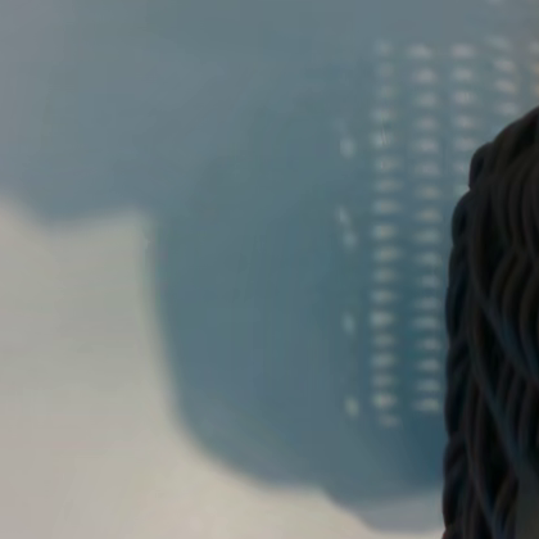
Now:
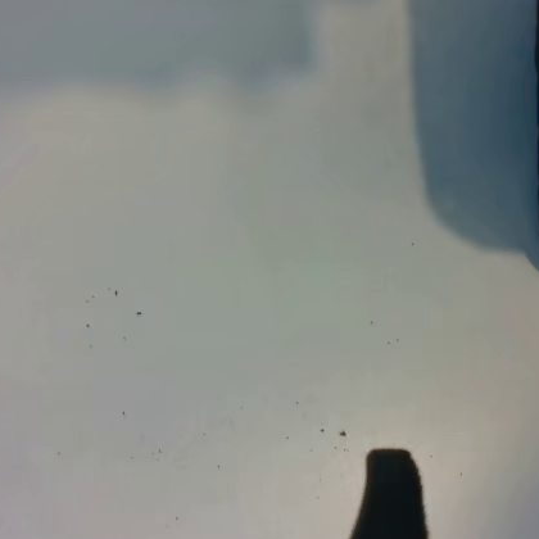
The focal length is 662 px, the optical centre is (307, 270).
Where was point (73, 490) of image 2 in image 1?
out of view
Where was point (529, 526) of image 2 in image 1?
out of view
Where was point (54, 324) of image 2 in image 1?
out of view
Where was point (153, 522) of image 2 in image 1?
out of view
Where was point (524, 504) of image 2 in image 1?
out of view
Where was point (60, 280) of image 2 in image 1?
out of view
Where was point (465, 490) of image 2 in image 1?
out of view
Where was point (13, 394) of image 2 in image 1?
out of view
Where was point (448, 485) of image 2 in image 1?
out of view
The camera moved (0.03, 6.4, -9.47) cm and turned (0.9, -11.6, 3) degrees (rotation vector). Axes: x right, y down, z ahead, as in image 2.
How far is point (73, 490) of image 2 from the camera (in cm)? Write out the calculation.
In image 1: out of view, so can't triangulate
Depth by eye ≈ 32.3 cm
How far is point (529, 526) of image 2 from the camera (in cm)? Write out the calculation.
In image 1: out of view, so can't triangulate
Depth by eye ≈ 33.0 cm
